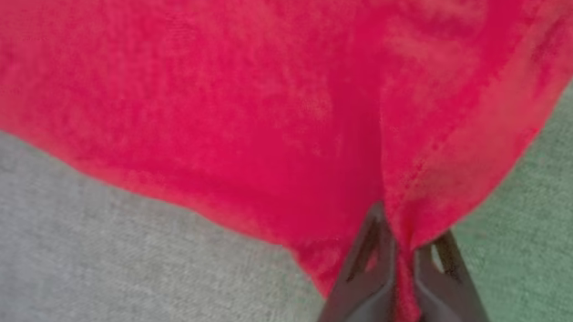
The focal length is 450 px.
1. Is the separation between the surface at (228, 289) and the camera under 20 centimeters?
yes
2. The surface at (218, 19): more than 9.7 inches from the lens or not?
no
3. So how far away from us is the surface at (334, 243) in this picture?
10.7 centimeters
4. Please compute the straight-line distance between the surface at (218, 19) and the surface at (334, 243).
5.9 centimeters
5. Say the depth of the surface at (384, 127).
9.5 centimeters
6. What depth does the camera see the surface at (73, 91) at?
12.2 centimeters
